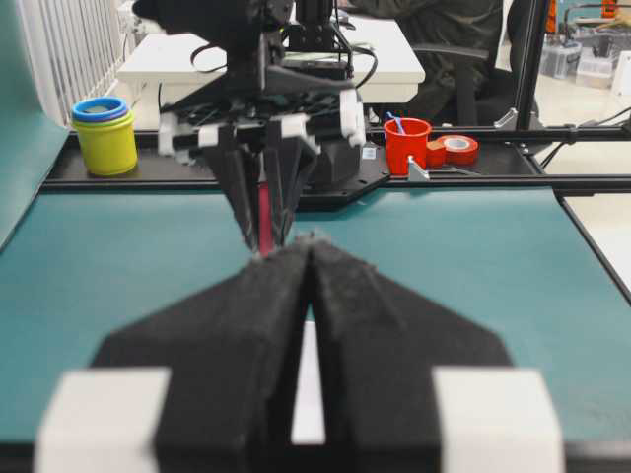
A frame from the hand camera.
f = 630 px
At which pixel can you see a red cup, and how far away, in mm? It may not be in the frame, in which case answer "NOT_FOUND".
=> (408, 145), 799 millimeters
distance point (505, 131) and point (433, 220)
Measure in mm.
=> 288 millimeters
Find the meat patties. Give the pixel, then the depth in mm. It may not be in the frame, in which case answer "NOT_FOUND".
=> NOT_FOUND
